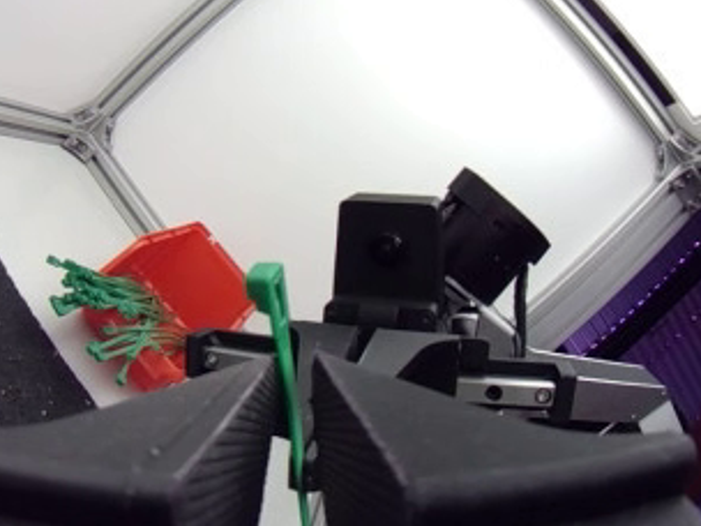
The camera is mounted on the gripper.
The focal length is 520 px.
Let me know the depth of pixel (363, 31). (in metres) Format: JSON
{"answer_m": 0.767}
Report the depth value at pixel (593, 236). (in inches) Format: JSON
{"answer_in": 30.2}
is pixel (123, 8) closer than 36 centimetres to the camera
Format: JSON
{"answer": false}
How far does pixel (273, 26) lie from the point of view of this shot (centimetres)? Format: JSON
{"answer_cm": 77.7}
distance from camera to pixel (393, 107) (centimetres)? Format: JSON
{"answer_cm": 77.6}
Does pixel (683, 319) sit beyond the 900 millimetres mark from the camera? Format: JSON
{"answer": true}
